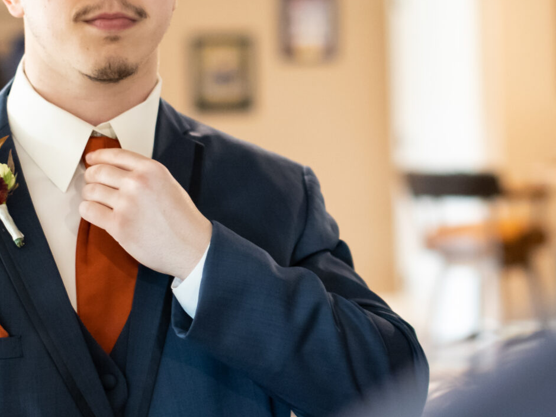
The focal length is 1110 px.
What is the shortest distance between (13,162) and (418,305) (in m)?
0.33

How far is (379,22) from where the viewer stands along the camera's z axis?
89 cm

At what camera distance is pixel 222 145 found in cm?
87

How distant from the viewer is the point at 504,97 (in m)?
0.87

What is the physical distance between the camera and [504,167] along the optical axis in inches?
34.9

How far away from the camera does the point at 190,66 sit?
0.87 meters

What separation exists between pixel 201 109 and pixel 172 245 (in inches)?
4.2

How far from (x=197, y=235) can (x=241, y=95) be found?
4.6 inches

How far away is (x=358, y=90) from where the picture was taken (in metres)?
0.88

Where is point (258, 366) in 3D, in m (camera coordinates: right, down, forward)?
(-0.01, 0.12, 0.85)

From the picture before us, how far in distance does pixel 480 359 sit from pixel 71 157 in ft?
1.16

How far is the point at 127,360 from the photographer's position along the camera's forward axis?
2.82 ft

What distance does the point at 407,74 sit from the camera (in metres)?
0.88

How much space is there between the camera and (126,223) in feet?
2.79

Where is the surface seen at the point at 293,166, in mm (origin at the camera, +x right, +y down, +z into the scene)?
(13, -33, 871)

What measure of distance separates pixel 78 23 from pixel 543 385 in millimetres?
551

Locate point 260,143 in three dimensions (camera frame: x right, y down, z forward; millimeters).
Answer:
(-13, -51, 872)

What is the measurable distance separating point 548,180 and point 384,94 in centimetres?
15
